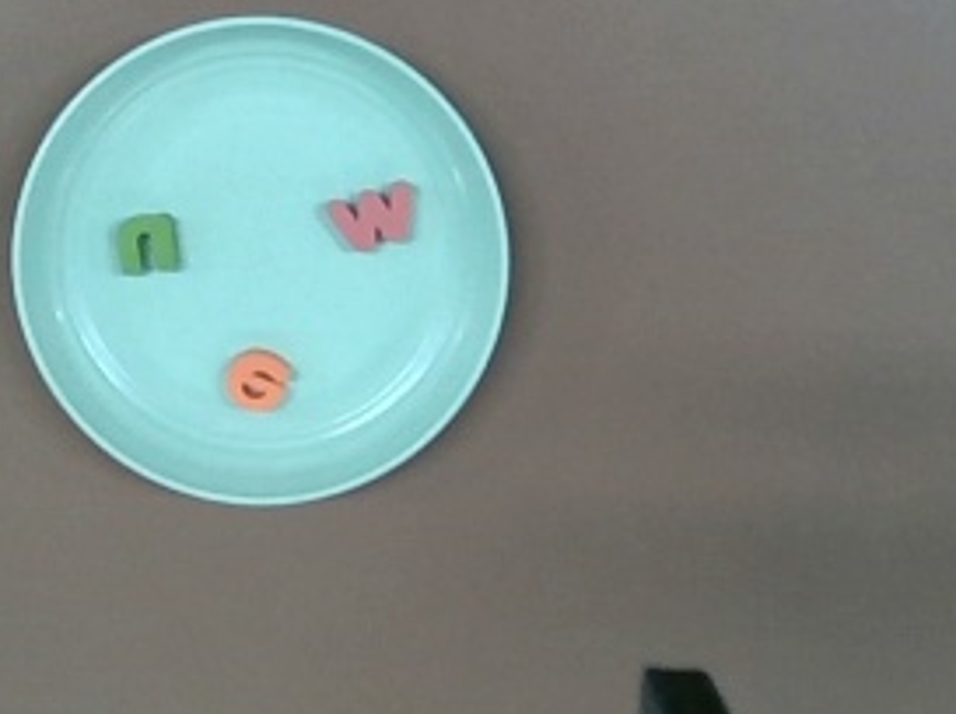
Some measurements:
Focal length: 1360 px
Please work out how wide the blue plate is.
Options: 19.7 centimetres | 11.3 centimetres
19.7 centimetres

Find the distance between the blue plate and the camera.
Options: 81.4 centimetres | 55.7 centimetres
55.7 centimetres

